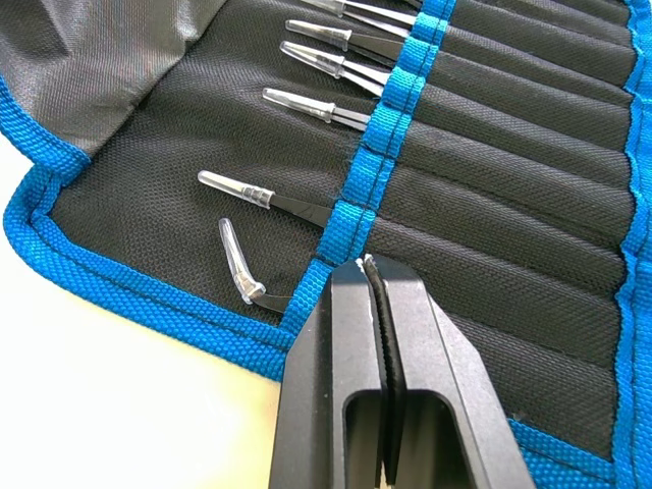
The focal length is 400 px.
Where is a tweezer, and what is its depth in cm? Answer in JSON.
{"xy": [388, 50], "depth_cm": 14.1}
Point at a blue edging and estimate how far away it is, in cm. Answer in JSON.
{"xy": [633, 430], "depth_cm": 9.5}
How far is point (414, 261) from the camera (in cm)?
11.0
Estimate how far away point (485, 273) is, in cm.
10.9
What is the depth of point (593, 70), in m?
0.155
